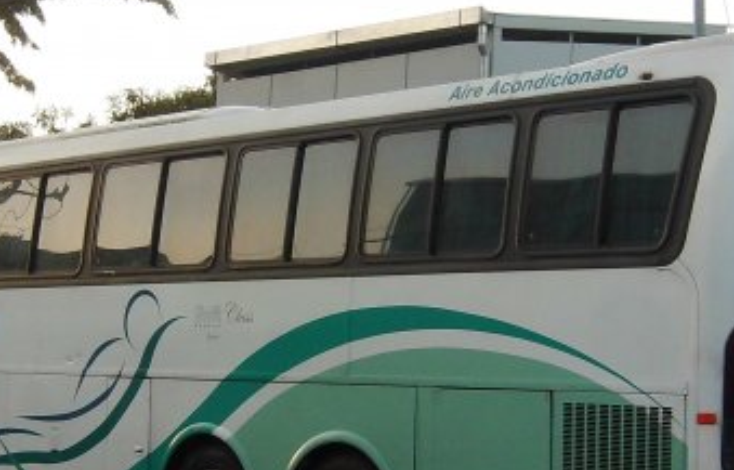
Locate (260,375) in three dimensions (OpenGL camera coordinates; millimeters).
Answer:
(-812, -1077, -12614)

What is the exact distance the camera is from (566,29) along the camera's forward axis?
1284 inches

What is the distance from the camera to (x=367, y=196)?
12043mm

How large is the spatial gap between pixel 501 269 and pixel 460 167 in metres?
0.91

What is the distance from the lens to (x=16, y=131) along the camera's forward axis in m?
46.5

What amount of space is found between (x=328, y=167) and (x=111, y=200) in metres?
2.67

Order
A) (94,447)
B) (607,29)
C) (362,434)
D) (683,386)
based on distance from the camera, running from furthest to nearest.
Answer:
(607,29) → (94,447) → (362,434) → (683,386)

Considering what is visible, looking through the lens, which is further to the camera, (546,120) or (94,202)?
(94,202)

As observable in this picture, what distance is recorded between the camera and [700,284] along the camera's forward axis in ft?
31.9

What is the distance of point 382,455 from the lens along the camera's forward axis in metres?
11.5

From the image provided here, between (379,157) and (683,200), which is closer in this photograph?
(683,200)

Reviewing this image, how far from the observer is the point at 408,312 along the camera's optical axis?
11.5m

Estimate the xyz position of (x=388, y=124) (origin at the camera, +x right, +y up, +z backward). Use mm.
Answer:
(157, 802, -12025)

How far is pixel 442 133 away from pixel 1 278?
18.0 feet

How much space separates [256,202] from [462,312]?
2476 millimetres

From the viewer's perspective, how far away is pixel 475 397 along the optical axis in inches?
435

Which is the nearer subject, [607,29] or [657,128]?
[657,128]

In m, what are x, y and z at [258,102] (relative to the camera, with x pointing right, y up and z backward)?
(-2.39, 2.92, -36.54)

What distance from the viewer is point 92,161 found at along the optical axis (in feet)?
48.1

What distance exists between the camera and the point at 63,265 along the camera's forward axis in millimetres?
14665

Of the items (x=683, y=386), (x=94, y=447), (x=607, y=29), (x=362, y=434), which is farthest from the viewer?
(x=607, y=29)

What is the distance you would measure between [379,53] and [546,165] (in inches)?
958

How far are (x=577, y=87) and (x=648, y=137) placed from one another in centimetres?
73
